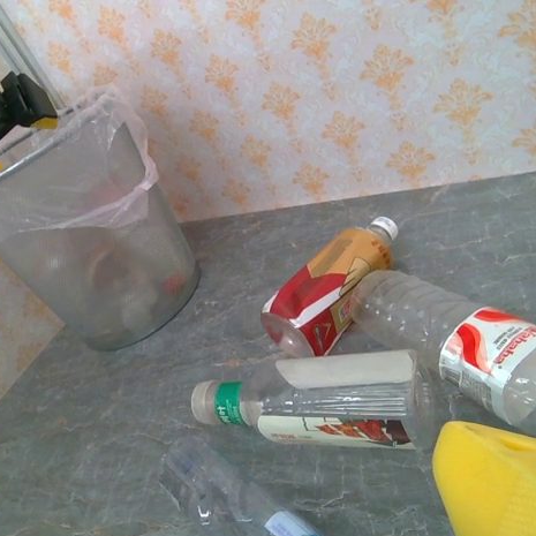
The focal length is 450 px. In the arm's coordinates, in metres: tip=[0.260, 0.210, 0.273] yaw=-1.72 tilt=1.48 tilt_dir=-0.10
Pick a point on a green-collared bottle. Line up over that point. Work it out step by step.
Green-collared bottle: at (332, 398)
Spot straight below the gripper: below the picture
Gap right in the picture: about 0.001 m
Gap up in the picture: about 0.169 m
Picture right, in the arm's axes = (cos(yaw), sin(yaw)) = (cos(-1.72), sin(-1.72)) = (-0.149, -0.989)
Picture up, in the arm's axes = (-sin(yaw), cos(yaw)) = (0.989, -0.149)
Move = gap right * picture right + gap up * picture up = 0.001 * (-0.149, -0.989) + 0.169 * (0.989, -0.149) = (0.167, -0.026) m
Goal = tip + move = (0.260, 0.210) + (0.167, -0.026) = (0.427, 0.184) m
Distance to move = sqrt(0.167^2 + (-0.026)^2) = 0.169 m
Lined up already (within 0.02 m)? 0.169 >= 0.02, so no
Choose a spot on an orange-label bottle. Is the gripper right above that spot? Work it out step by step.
Orange-label bottle: at (326, 288)
Spot straight below the gripper: below the picture
Gap right in the picture: about 0.026 m
Gap up in the picture: about 0.294 m
Picture right, in the arm's axes = (cos(yaw), sin(yaw)) = (cos(-1.72), sin(-1.72)) = (-0.149, -0.989)
Picture up, in the arm's axes = (-sin(yaw), cos(yaw)) = (0.989, -0.149)
Move = gap right * picture right + gap up * picture up = 0.026 * (-0.149, -0.989) + 0.294 * (0.989, -0.149) = (0.287, -0.070) m
Goal = tip + move = (0.260, 0.210) + (0.287, -0.070) = (0.547, 0.140) m
Distance to move = sqrt(0.287^2 + (-0.070)^2) = 0.295 m
Lined up (within 0.02 m)? 0.295 >= 0.02, so no
